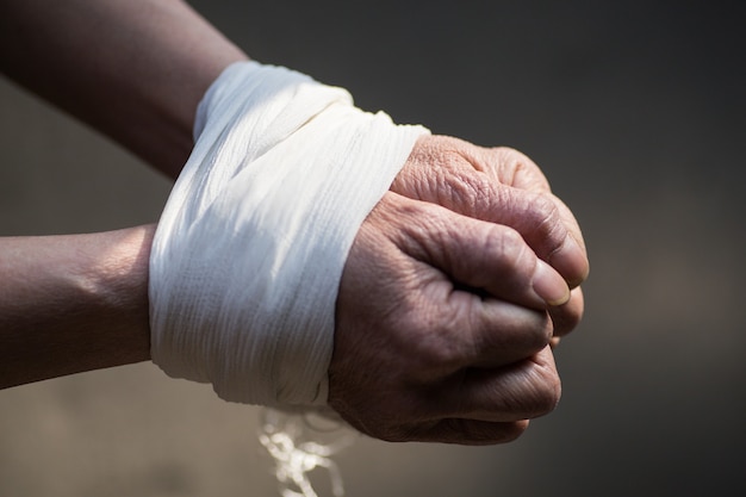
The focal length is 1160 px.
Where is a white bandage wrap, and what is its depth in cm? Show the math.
Position in the image: (266, 234)
Opposite edges: (218, 393), (311, 81)
Apparent span = sqrt((311 - 218)**2 + (393 - 81)**2) = 326 px
Physical span ~ 11.0 cm
Depth = focal length * physical span / apparent span = 1160 * 11.0 / 326 = 39.1 cm
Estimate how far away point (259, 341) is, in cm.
38.3
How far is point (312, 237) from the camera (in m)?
0.384
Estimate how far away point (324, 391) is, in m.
0.402
